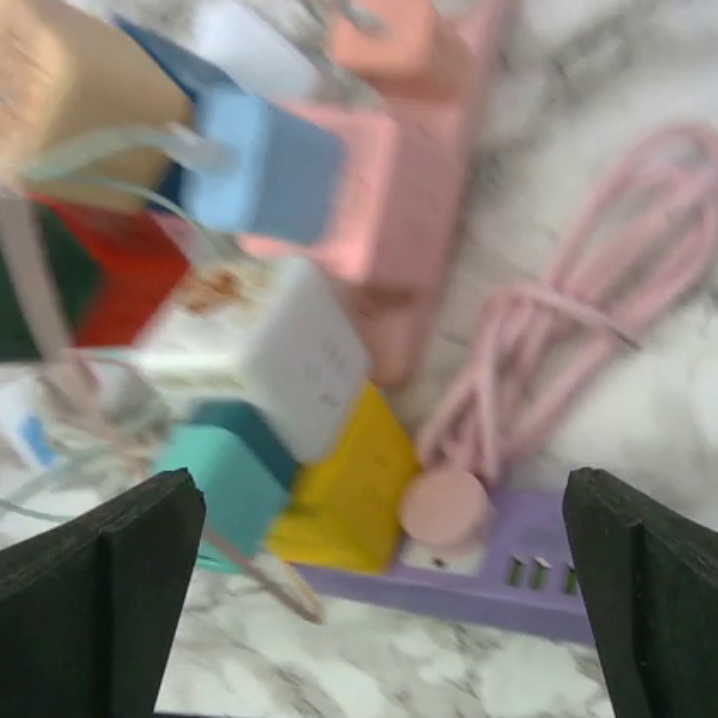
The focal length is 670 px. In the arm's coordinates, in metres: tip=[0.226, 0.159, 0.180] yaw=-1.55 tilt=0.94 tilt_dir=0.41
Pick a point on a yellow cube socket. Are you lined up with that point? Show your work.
Yellow cube socket: pixel (338, 524)
Spot straight below the gripper: (568, 431)
Offset right in the image: about -0.064 m
Offset up in the image: about -0.030 m
Image right, in the arm's axes = (cos(yaw), sin(yaw)) = (cos(-1.55), sin(-1.55)) = (0.021, -1.000)
Image up, in the arm's axes = (-sin(yaw), cos(yaw)) = (1.000, 0.021)
Move = offset right * image right + offset up * image up = -0.064 * (0.021, -1.000) + (-0.030) * (1.000, 0.021) = (-0.031, 0.063) m
New position = tip + move = (0.226, 0.159) + (-0.031, 0.063) = (0.195, 0.222) m
Distance to move = sqrt((-0.031)^2 + 0.063^2) = 0.070 m
Lined up (within 0.02 m)? 0.070 >= 0.02, so no
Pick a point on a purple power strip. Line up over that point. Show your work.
Purple power strip: pixel (524, 590)
Spot straight below the gripper: (568, 431)
Offset right in the image: about -0.003 m
Offset up in the image: about -0.057 m
Image right, in the arm's axes = (cos(yaw), sin(yaw)) = (cos(-1.55), sin(-1.55)) = (0.021, -1.000)
Image up, in the arm's axes = (-sin(yaw), cos(yaw)) = (1.000, 0.021)
Move = offset right * image right + offset up * image up = -0.003 * (0.021, -1.000) + (-0.057) * (1.000, 0.021) = (-0.057, 0.002) m
New position = tip + move = (0.226, 0.159) + (-0.057, 0.002) = (0.169, 0.161) m
Distance to move = sqrt((-0.057)^2 + 0.002^2) = 0.057 m
Lined up already (within 0.02 m)? 0.057 >= 0.02, so no
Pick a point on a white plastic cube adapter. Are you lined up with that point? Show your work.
White plastic cube adapter: pixel (261, 335)
Spot straight below the gripper: (568, 431)
Offset right in the image: about -0.066 m
Offset up in the image: about 0.039 m
Image right, in the arm's axes = (cos(yaw), sin(yaw)) = (cos(-1.55), sin(-1.55)) = (0.021, -1.000)
Image up, in the arm's axes = (-sin(yaw), cos(yaw)) = (1.000, 0.021)
Move = offset right * image right + offset up * image up = -0.066 * (0.021, -1.000) + 0.039 * (1.000, 0.021) = (0.038, 0.067) m
New position = tip + move = (0.226, 0.159) + (0.038, 0.067) = (0.264, 0.226) m
Distance to move = sqrt(0.038^2 + 0.067^2) = 0.077 m
Lined up (within 0.02 m)? 0.077 >= 0.02, so no
